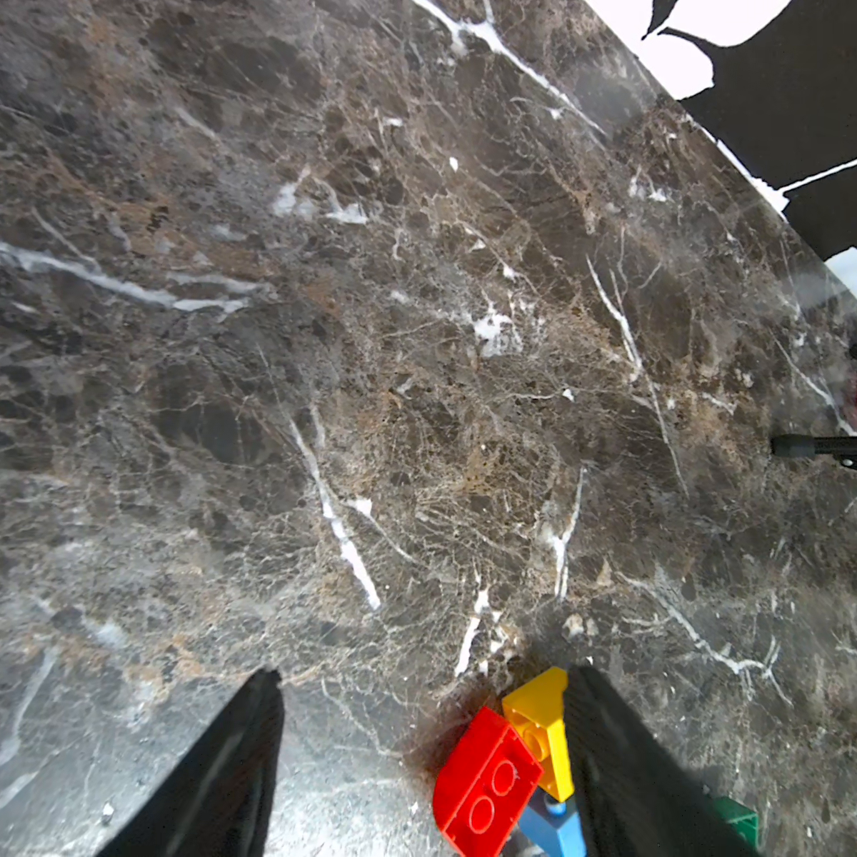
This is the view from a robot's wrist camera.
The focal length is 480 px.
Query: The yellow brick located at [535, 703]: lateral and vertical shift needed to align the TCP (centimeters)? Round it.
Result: right by 6 centimeters, down by 13 centimeters
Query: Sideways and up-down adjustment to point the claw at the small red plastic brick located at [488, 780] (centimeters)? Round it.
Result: right by 3 centimeters, down by 13 centimeters
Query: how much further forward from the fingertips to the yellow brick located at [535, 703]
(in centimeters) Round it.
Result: 8 centimeters
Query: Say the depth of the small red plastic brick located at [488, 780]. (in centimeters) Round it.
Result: 21 centimeters
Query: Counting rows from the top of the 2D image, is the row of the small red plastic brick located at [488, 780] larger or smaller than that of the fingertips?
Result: larger
